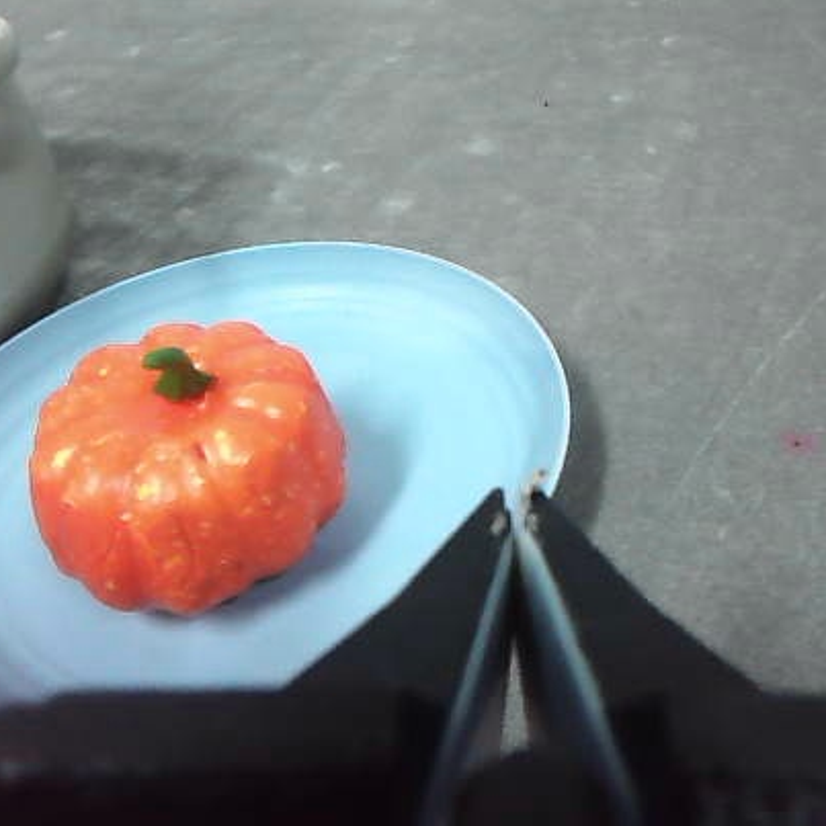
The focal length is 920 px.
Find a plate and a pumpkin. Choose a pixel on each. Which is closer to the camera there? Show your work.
Plate: pixel (437, 359), depth ≈ 32.1 cm
Pumpkin: pixel (187, 460), depth ≈ 22.1 cm
Compare the depths: 22.1 < 32.1
Closer: pumpkin
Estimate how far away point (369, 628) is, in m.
0.09
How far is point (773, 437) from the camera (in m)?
0.29
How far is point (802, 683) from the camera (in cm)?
22.4
